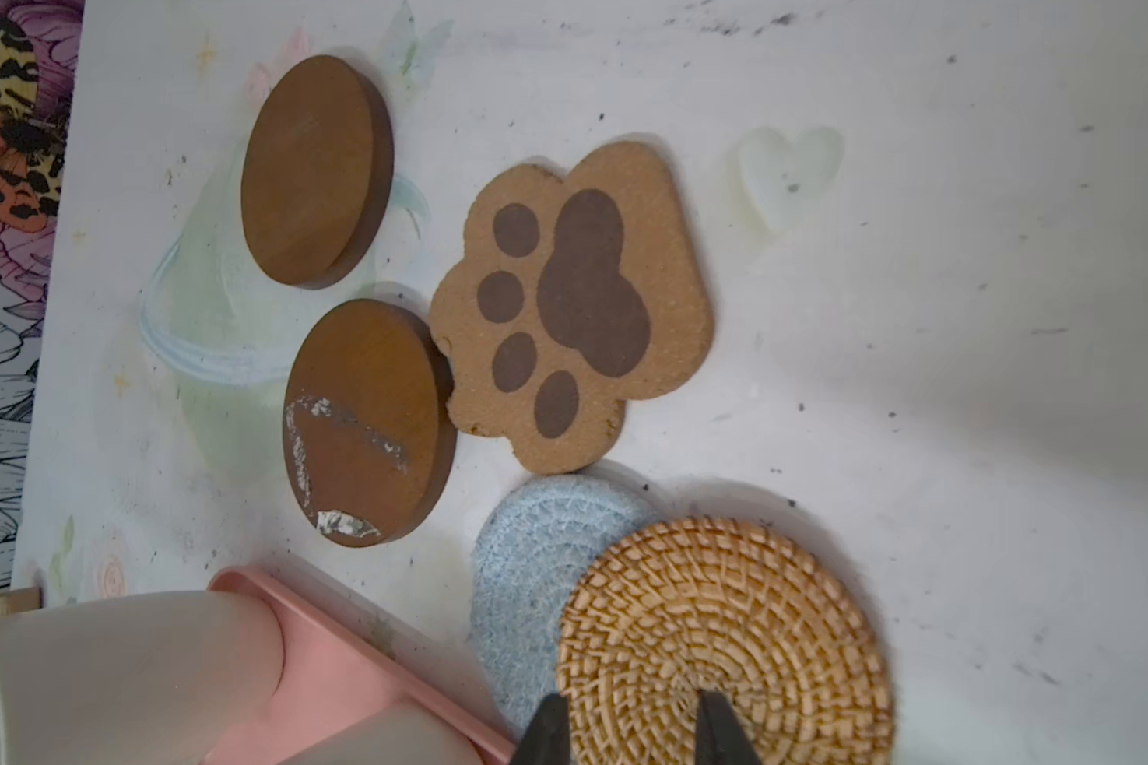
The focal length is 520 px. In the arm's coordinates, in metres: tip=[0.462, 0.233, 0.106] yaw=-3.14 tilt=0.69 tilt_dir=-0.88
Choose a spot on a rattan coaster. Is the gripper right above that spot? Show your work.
Rattan coaster: pixel (704, 605)
Where the gripper would land: (739, 608)
Error right in the picture ≈ -0.011 m
Error up in the picture ≈ -0.001 m
Picture right, in the arm's axes = (cos(yaw), sin(yaw)) = (cos(-3.14), sin(-3.14)) = (-1.000, -0.002)
Picture up, in the arm's axes = (-sin(yaw), cos(yaw)) = (0.002, -1.000)
Move = error right · picture right + error up · picture up = -0.011 · (-1.000, -0.002) + (-0.001) · (0.002, -1.000) = (0.011, 0.001) m
New position = tip + move = (0.462, 0.233) + (0.011, 0.001) = (0.473, 0.234) m
Distance to move = √(0.011² + 0.001²) = 0.011 m
Lined up (within 0.02 m)? 0.011 < 0.02, so yes
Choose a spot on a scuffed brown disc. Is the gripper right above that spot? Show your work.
Scuffed brown disc: pixel (367, 429)
Where the gripper would land: (739, 608)
Error right in the picture ≈ -0.172 m
Error up in the picture ≈ 0.054 m
Picture right, in the arm's axes = (cos(yaw), sin(yaw)) = (cos(-3.14), sin(-3.14)) = (-1.000, -0.002)
Picture up, in the arm's axes = (-sin(yaw), cos(yaw)) = (0.002, -1.000)
Move = error right · picture right + error up · picture up = -0.172 · (-1.000, -0.002) + 0.054 · (0.002, -1.000) = (0.172, -0.054) m
New position = tip + move = (0.462, 0.233) + (0.172, -0.054) = (0.634, 0.179) m
Distance to move = √(0.172² + (-0.054)²) = 0.180 m
Lined up (within 0.02 m)? 0.180 ≥ 0.02, so no
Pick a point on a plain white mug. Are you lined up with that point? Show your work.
Plain white mug: pixel (87, 699)
Where the gripper would land: (739, 608)
Error right in the picture ≈ -0.237 m
Error up in the picture ≈ -0.044 m
Picture right, in the arm's axes = (cos(yaw), sin(yaw)) = (cos(-3.14), sin(-3.14)) = (-1.000, -0.002)
Picture up, in the arm's axes = (-sin(yaw), cos(yaw)) = (0.002, -1.000)
Move = error right · picture right + error up · picture up = -0.237 · (-1.000, -0.002) + (-0.044) · (0.002, -1.000) = (0.237, 0.044) m
New position = tip + move = (0.462, 0.233) + (0.237, 0.044) = (0.699, 0.277) m
Distance to move = √(0.237² + 0.044²) = 0.241 m
Lined up (within 0.02 m)? 0.241 ≥ 0.02, so no
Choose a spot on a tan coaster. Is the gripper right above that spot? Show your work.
Tan coaster: pixel (570, 303)
Where the gripper would land: (739, 608)
Error right in the picture ≈ -0.065 m
Error up in the picture ≈ 0.098 m
Picture right, in the arm's axes = (cos(yaw), sin(yaw)) = (cos(-3.14), sin(-3.14)) = (-1.000, -0.002)
Picture up, in the arm's axes = (-sin(yaw), cos(yaw)) = (0.002, -1.000)
Move = error right · picture right + error up · picture up = -0.065 · (-1.000, -0.002) + 0.098 · (0.002, -1.000) = (0.065, -0.098) m
New position = tip + move = (0.462, 0.233) + (0.065, -0.098) = (0.527, 0.135) m
Distance to move = √(0.065² + (-0.098)²) = 0.118 m
Lined up (within 0.02 m)? 0.118 ≥ 0.02, so no
